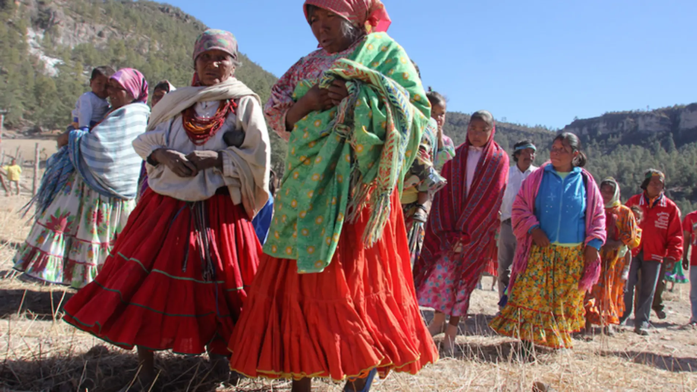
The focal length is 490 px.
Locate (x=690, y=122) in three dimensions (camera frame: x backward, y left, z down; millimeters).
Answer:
(-69500, -48519, -10421)

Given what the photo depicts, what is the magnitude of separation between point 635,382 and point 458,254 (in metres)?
1.75

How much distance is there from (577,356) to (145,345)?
398 cm

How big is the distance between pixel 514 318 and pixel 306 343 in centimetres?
311

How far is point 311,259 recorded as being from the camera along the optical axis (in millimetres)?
2316

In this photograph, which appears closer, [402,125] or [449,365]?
[402,125]

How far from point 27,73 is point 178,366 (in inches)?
3151

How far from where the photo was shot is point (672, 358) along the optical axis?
4430 millimetres

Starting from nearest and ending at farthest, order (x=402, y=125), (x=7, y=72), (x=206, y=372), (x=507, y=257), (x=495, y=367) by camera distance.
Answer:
1. (x=402, y=125)
2. (x=206, y=372)
3. (x=495, y=367)
4. (x=507, y=257)
5. (x=7, y=72)

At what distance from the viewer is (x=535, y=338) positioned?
15.2ft

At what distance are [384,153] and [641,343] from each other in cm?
550

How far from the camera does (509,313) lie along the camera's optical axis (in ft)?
15.9

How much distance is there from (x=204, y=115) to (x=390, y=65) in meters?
1.18

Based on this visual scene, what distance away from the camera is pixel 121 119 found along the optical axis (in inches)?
184

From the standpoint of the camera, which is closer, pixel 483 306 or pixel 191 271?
pixel 191 271

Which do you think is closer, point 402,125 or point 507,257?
point 402,125

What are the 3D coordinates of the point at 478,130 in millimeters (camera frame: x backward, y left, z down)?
(-4879, -1290, -655)

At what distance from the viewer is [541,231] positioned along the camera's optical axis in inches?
186

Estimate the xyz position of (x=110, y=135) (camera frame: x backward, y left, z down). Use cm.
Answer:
(-466, 226, -58)

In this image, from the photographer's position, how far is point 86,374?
2.83 m

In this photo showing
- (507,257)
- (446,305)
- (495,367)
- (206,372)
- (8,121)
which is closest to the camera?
(206,372)

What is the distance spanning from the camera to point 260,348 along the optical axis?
2.32 meters

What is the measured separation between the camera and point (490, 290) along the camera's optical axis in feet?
31.2
